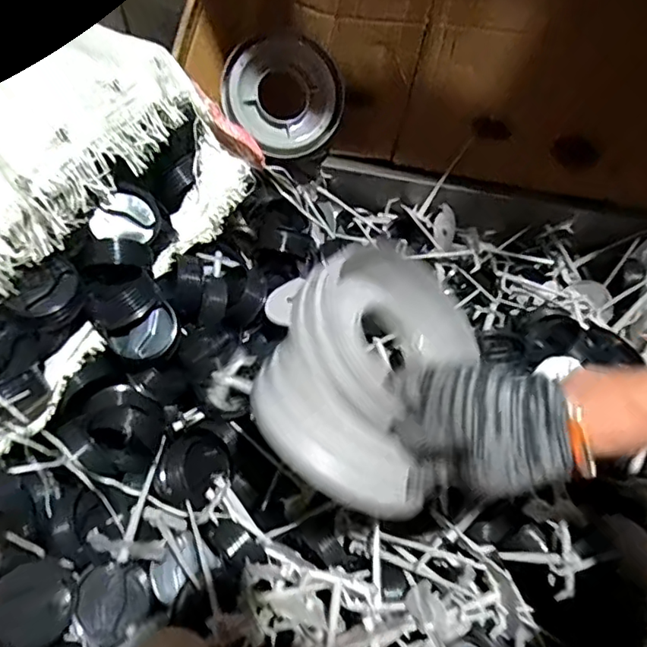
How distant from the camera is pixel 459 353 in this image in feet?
1.566

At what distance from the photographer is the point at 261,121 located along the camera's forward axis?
78.9cm

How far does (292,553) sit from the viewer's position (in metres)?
0.529

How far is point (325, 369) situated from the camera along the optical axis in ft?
1.309

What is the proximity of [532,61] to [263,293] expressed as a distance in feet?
1.785

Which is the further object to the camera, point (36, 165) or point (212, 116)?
point (212, 116)

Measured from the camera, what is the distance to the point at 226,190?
695mm

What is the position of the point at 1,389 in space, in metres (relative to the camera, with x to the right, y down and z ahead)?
(-0.267, 0.054, 0.480)

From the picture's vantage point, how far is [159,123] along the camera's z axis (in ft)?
2.004

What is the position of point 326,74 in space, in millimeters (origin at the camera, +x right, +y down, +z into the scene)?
(5, -345, 805)

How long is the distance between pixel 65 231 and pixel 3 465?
213 mm

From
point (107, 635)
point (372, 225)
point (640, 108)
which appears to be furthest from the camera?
point (640, 108)

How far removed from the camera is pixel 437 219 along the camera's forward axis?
829 mm

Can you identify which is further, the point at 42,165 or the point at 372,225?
the point at 372,225

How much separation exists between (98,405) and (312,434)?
0.278m

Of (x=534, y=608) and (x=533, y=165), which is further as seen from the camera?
(x=533, y=165)

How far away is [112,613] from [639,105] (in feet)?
3.955

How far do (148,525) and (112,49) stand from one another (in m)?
0.485

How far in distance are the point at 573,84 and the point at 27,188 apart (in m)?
1.071

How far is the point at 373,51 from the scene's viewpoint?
0.871 meters

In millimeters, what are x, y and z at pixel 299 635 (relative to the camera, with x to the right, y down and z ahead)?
(-20, 264, 489)

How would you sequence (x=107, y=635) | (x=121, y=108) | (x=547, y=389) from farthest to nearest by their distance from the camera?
(x=121, y=108) → (x=107, y=635) → (x=547, y=389)

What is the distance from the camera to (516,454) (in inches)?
13.62
